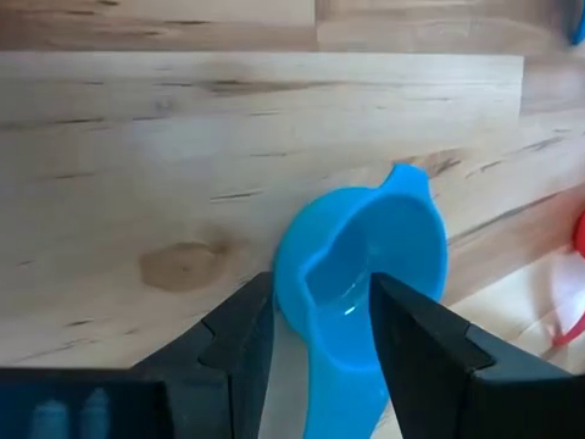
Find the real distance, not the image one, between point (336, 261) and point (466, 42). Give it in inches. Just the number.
4.9
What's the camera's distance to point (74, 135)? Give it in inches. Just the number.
4.1
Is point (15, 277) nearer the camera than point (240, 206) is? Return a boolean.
True
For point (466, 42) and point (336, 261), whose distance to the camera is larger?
point (466, 42)
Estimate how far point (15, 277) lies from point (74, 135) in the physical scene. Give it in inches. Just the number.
1.6
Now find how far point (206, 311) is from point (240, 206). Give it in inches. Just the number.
1.5
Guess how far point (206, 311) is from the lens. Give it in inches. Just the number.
5.4
